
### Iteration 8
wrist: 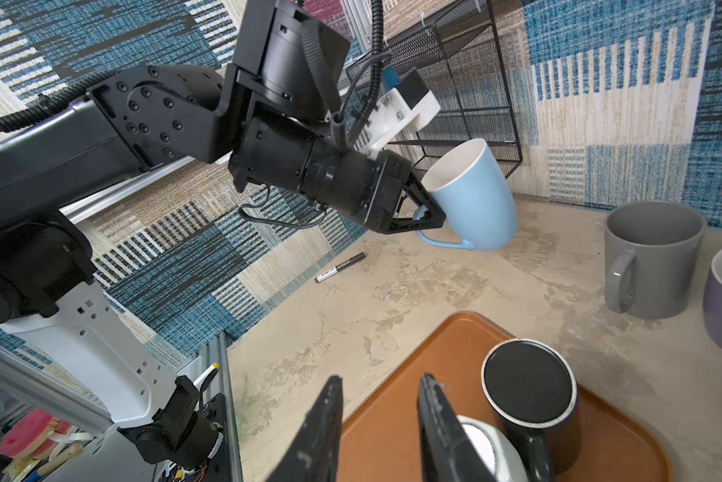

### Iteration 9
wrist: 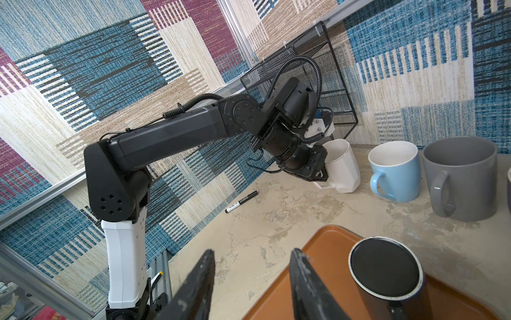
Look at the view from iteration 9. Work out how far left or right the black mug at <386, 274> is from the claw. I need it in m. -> 0.168 meters to the right
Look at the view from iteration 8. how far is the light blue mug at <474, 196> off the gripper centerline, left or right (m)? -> 0.098 meters to the right
